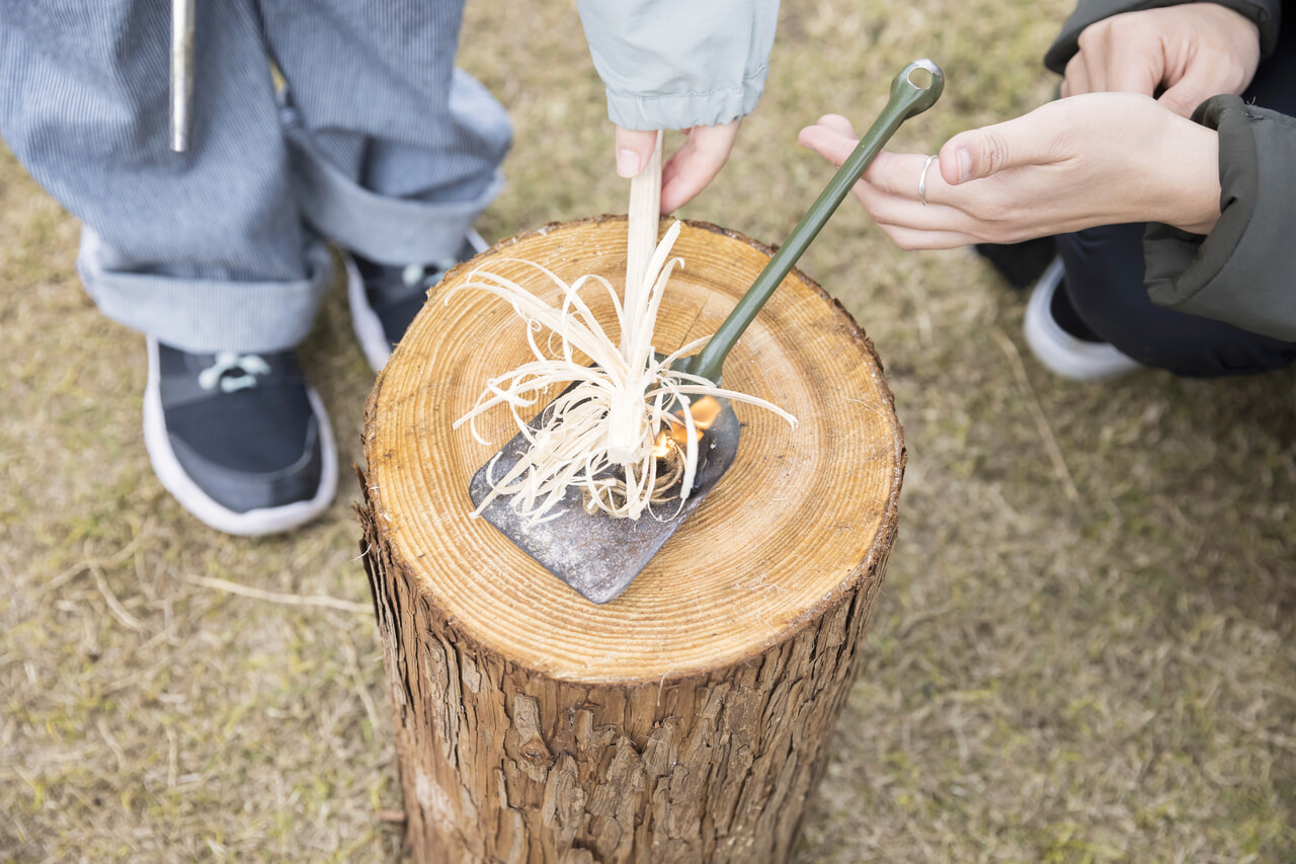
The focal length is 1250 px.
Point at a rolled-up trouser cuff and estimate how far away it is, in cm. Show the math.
Location: (207, 303)
Edge pixels: (87, 290), (313, 313)
Apparent size = sqrt((313 - 87)^2 + (313 - 290)^2) = 227 px
Physical size: about 12.7 cm
Depth = focal length * physical size / apparent size = 1250 * 12.7 / 227 = 69.9 cm
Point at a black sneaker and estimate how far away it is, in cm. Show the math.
Location: (237, 439)
Edge pixels: (149, 361), (323, 508)
Apparent size = sqrt((323 - 149)^2 + (508 - 361)^2) = 228 px
Physical size: about 13.2 cm
Depth = focal length * physical size / apparent size = 1250 * 13.2 / 228 = 72.4 cm
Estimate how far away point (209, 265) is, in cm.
68.6
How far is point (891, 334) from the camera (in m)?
0.845
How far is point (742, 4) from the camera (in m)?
0.471
